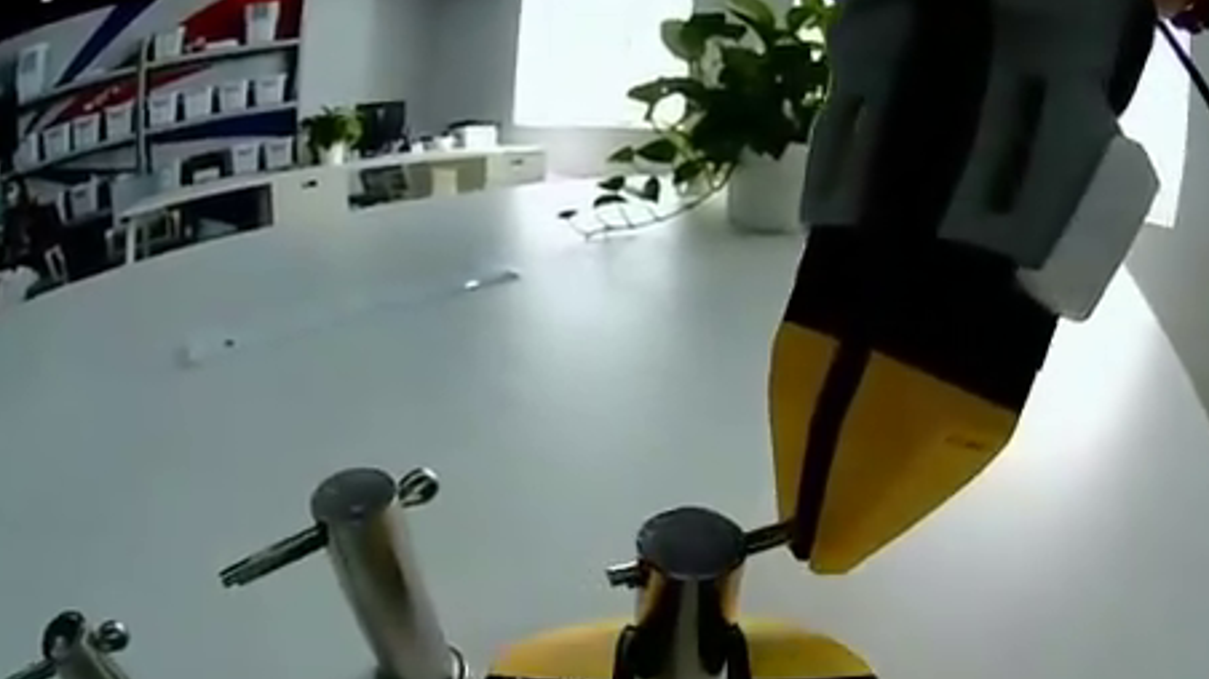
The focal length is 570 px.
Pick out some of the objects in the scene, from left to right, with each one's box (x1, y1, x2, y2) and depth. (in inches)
white storage bin: [243, 0, 281, 45]; 128.5 in
white storage bin: [254, 72, 289, 107]; 143.0 in
green potted plant: [300, 107, 361, 166]; 102.9 in

